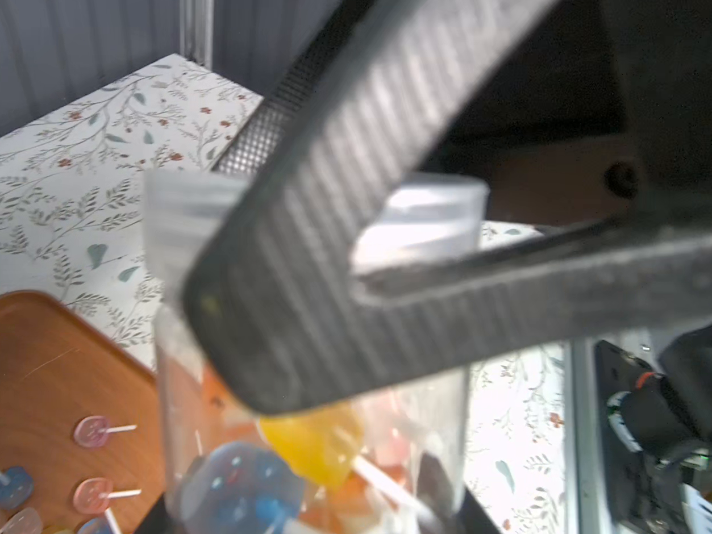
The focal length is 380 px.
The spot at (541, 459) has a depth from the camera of 39.4 cm.
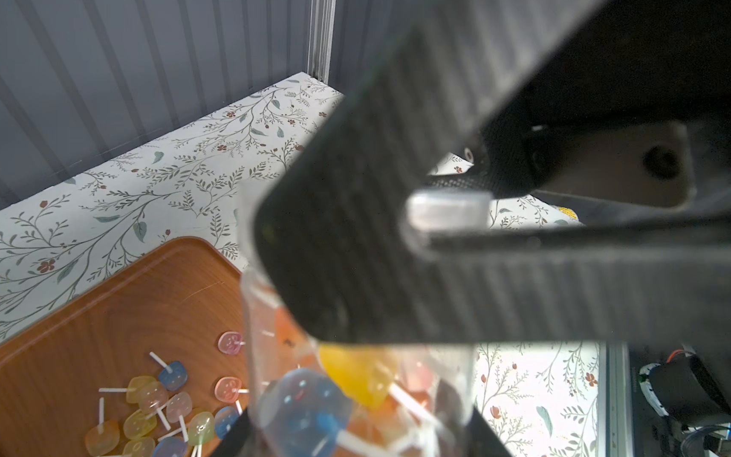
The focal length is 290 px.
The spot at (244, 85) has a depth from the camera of 55.8 cm.
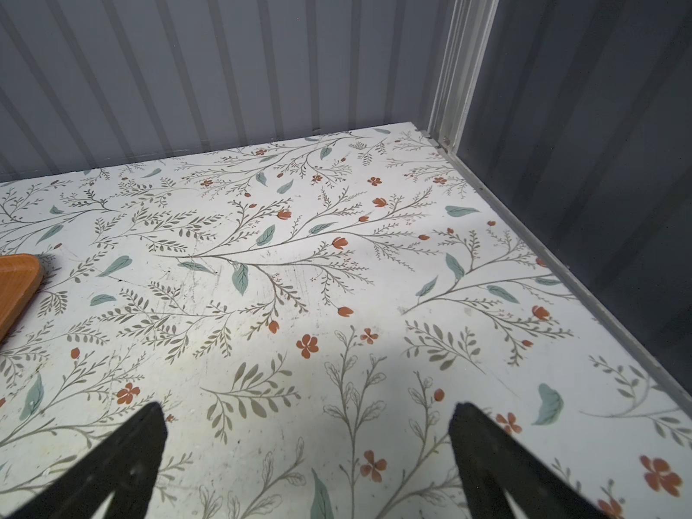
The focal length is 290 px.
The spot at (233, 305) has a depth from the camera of 22.7 cm.
